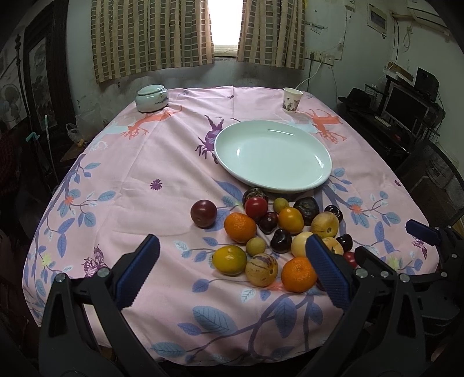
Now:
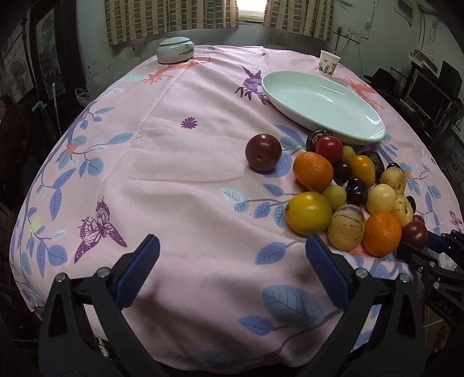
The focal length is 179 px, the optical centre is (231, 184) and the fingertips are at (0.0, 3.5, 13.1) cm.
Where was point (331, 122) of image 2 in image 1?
[267, 178]
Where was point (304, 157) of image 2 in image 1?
[230, 218]
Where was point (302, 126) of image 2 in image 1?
[243, 183]
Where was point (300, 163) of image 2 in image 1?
[226, 223]
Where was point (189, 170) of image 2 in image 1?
[153, 226]
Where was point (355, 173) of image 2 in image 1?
[281, 223]
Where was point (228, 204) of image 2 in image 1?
[178, 252]
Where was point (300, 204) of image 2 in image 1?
[220, 255]
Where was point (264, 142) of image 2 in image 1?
[201, 207]
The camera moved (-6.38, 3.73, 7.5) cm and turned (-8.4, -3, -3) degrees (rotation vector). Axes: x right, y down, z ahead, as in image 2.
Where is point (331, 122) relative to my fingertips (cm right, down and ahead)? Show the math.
Same point in image 1: (267, 178)
Lens distortion: too large to triangulate
Estimated depth ≈ 26.1 cm
Right of the camera ≈ 17.1 cm
Down from the camera ≈ -10.6 cm
From the fingertips = (right, down, depth) - fingertips = (17.1, -10.6, 26.1) - (0.0, 3.5, 13.1) = (17.1, -14.1, 13.0) cm
Is that point where the fingertips would close? no
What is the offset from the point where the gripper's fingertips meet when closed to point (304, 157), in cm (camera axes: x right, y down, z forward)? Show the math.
Same point in image 1: (230, 218)
Lens distortion: too large to triangulate
Estimated depth ≈ 16.3 cm
Right of the camera ≈ 7.1 cm
Down from the camera ≈ -2.6 cm
From the fingertips = (right, down, depth) - fingertips = (7.1, -2.6, 16.3) - (0.0, 3.5, 13.1) = (7.1, -6.1, 3.2) cm
Is that point where the fingertips would close? no
